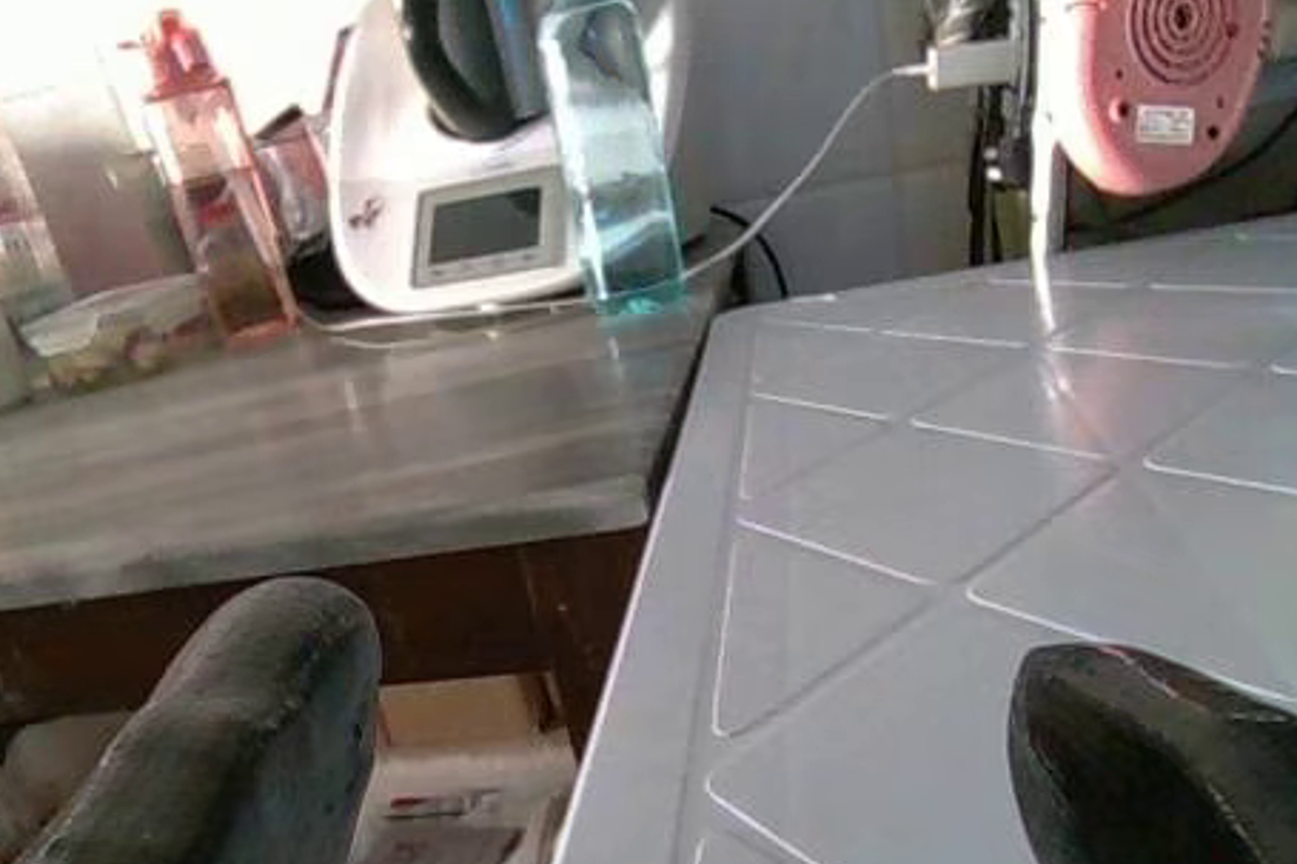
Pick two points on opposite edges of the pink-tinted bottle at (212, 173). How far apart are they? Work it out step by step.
Actual span ~ 7.3 cm
Edges: (173, 186), (254, 160)
Apparent span = sqrt((254 - 173)**2 + (186 - 160)**2) = 85 px
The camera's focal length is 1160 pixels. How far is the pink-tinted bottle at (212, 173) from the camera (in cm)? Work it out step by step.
Distance from the camera = focal length * actual span / apparent span = 1160 * 7.3 / 85 = 99.6 cm
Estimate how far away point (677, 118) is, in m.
0.849
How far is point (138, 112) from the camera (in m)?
1.175
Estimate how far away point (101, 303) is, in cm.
100.4
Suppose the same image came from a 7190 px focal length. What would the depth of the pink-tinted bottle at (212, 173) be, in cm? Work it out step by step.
Distance from the camera = focal length * actual span / apparent span = 7190 * 7.3 / 85 = 617.5 cm
